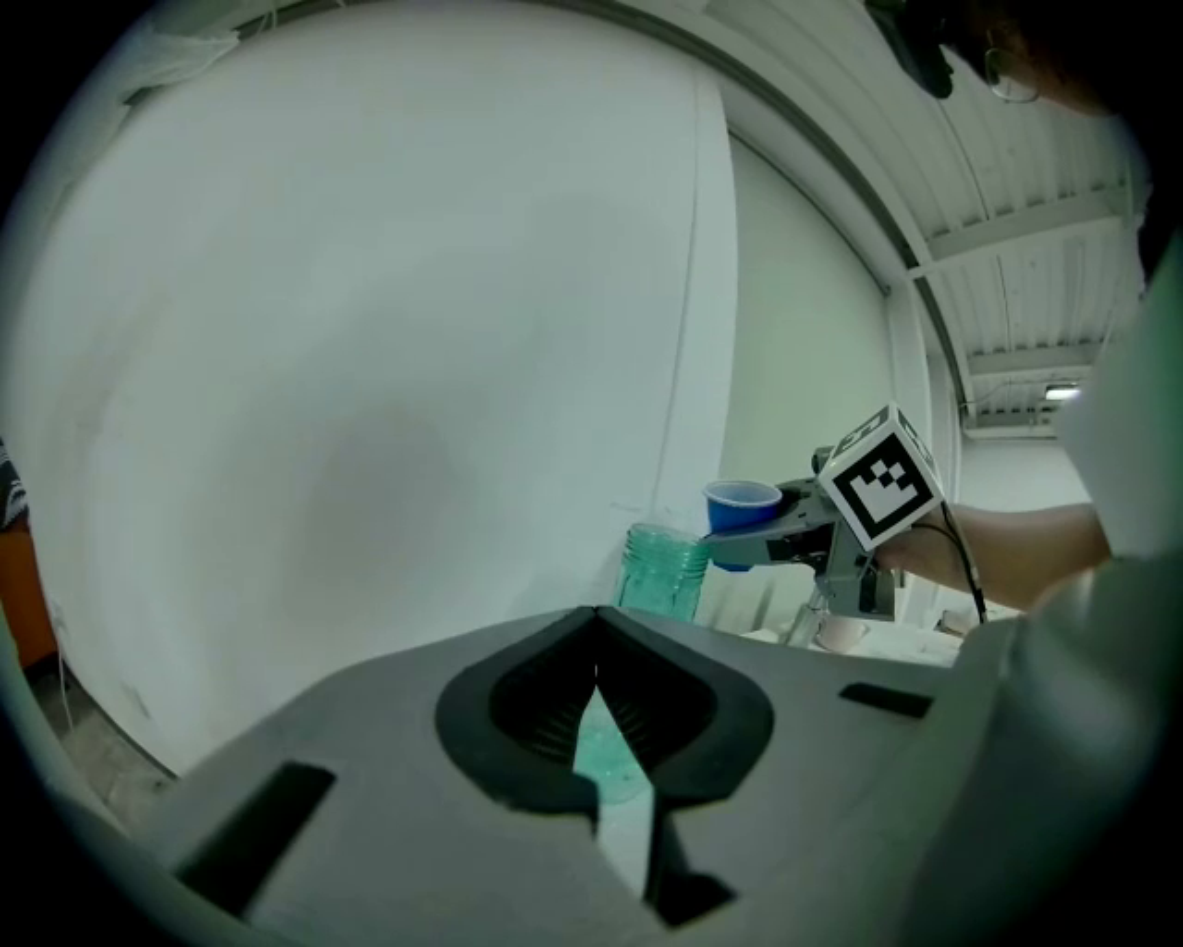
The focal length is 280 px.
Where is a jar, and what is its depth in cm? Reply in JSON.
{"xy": [664, 565], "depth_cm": 17.7}
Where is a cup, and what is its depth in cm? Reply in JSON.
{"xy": [740, 505], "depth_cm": 22.0}
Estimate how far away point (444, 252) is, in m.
0.234
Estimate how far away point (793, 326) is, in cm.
64.4
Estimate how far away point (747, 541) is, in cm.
20.8
